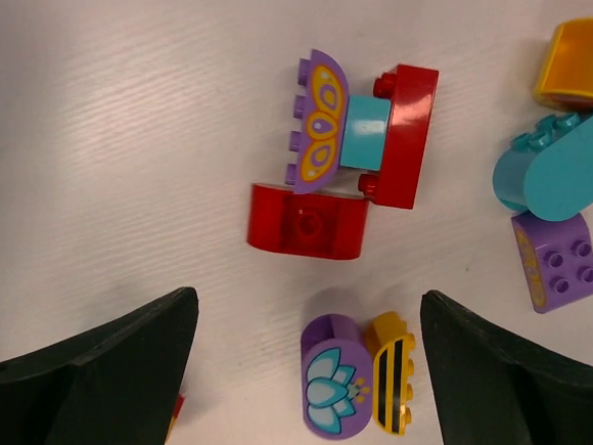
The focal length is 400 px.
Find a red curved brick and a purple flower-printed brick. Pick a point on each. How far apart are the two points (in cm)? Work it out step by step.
Red curved brick: at (308, 222), depth ≈ 20.2 cm
Purple flower-printed brick: at (333, 389), depth ≈ 21.4 cm
Gap across the image ≈ 8.9 cm
Depth gap = 21.4 − 20.2 = 1.2 cm
Straight-line distance = √(gap across the image² + depth gap²) = √(8.9² + 1.2²) = 9.0 cm
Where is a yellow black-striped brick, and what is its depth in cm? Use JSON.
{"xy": [392, 383], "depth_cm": 21.6}
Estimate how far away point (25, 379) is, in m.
0.066
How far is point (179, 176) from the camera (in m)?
0.209
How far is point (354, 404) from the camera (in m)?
0.217
